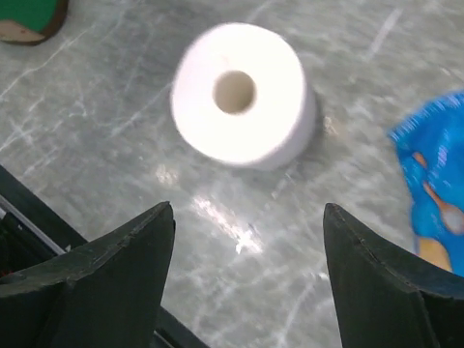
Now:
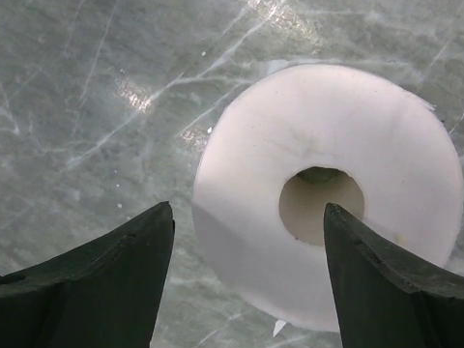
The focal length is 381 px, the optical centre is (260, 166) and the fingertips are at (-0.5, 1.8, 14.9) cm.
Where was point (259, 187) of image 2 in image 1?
[203, 85]
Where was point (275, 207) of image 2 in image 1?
[210, 94]
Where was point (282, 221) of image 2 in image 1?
[214, 102]
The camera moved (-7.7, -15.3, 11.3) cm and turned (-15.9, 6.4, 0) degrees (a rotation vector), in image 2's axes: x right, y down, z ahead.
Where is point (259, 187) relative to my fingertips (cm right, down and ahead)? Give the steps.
Same point in image 1: (203, 85)
Lens distortion: small
With the camera's turn undone = (203, 85) rotated by (15.9, -6.4, 0) degrees = (150, -40)
Shift in y = -40 - 187 = -227 px
Pixels from centre = -40 - 166 = -206 px
Depth = (focal length * move down - pixels from centre * move ahead) / shift = (381 * (-15.3) - (-206) * 11.3) / (-227) = (-5829.3 - (-2327.8)) / (-227) = -3501.5 / (-227) = 15.4 cm
Right of the camera = (x - centre x) * depth / focal length = (259 - 260) * 15.4 / 381 = 0.0 cm
Down from the camera = (y - centre y) * depth / focal length = (187 - 166) * 15.4 / 381 = 0.8 cm
From the fingertips = (right, down, depth) - fingertips = (0.0, 0.8, 15.4) - (-0.5, 1.8, 14.9) = (0.5, -1.0, 0.5) cm
Between the fingers? maybe
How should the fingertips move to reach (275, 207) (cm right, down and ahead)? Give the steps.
Same point in image 1: (210, 94)
Lens distortion: small
With the camera's turn undone = (210, 94) rotated by (15.9, -6.4, 0) degrees = (158, -28)
Shift in y = -28 - 207 = -235 px
Pixels from centre = -28 - 166 = -194 px
Depth = (focal length * move down - pixels from centre * move ahead) / shift = (381 * (-15.3) - (-194) * 11.3) / (-235) = (-5829.3 - (-2192.2)) / (-235) = -3637.1 / (-235) = 15.5 cm
Right of the camera = (x - centre x) * depth / focal length = (275 - 260) * 15.5 / 381 = 0.6 cm
Down from the camera = (y - centre y) * depth / focal length = (207 - 166) * 15.5 / 381 = 1.7 cm
From the fingertips = (right, down, depth) - fingertips = (0.6, 1.7, 15.5) - (-0.5, 1.8, 14.9) = (1.1, -0.1, 0.6) cm
Between the fingers? maybe
